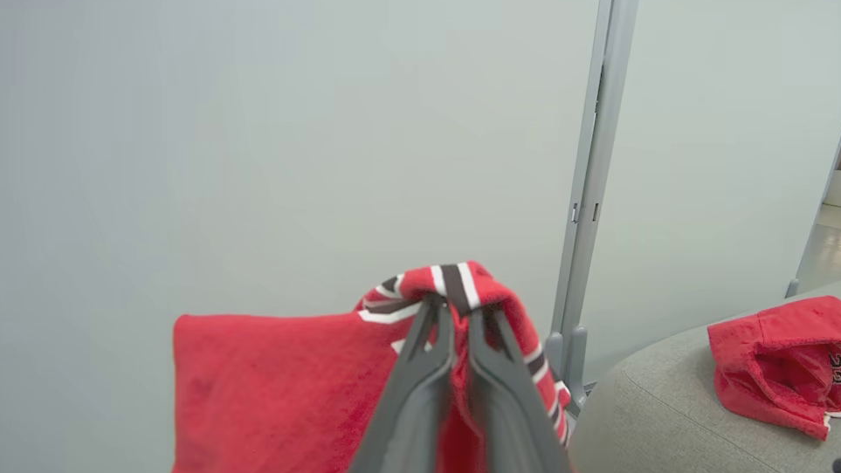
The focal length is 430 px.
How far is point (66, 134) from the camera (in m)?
0.397
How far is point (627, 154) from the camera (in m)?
0.797
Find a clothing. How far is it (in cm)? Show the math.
Position in the image: (805, 354)
Opposite edges: (780, 424), (814, 297)
Apparent size = sqrt((814 - 780)^2 + (424 - 297)^2) = 131 px
Real size: about 13.8 cm
Depth = focal length * real size / apparent size = 430 * 13.8 / 131 = 45.3 cm
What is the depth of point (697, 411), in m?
0.483
